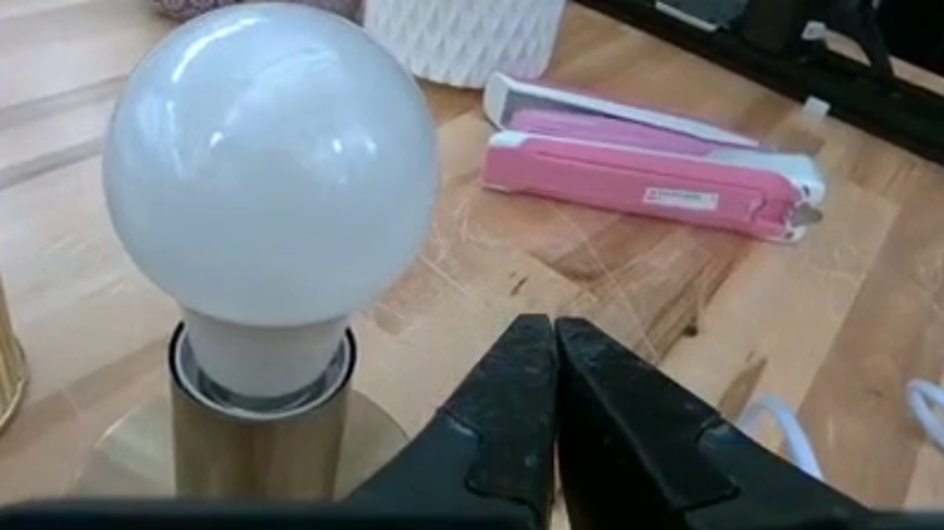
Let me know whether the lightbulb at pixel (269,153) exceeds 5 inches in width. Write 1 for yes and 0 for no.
0

